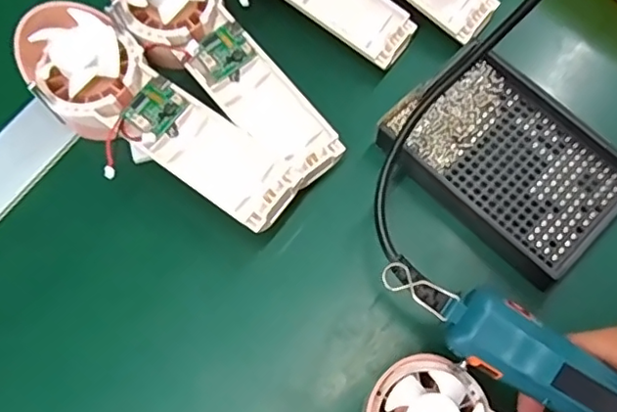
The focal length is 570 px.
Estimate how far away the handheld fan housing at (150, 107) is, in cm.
33.0
